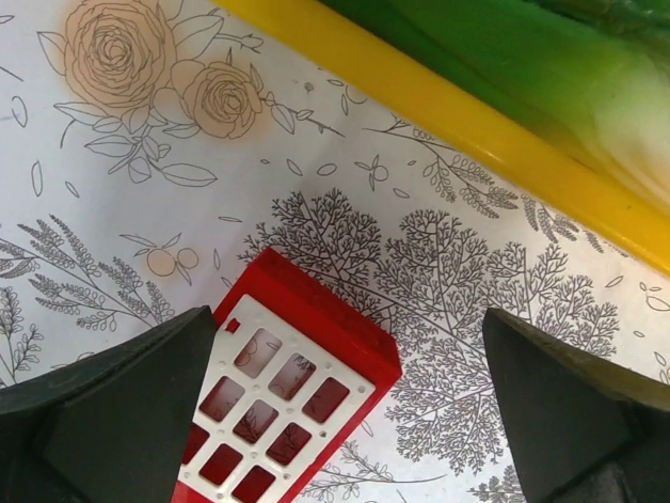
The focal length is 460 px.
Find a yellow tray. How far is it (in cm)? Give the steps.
Pixel: (299, 21)
Endpoints: (507, 179), (534, 136)
Span in the image = √((534 − 507)² + (179 − 136)²) = 51 px
True span ≈ 1.2 cm
Distance from the camera = focal length × true span / span in the image = 460 × 1.2 / 51 = 10.8 cm
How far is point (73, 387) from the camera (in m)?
0.082
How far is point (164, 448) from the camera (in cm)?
11.2
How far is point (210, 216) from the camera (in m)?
0.177
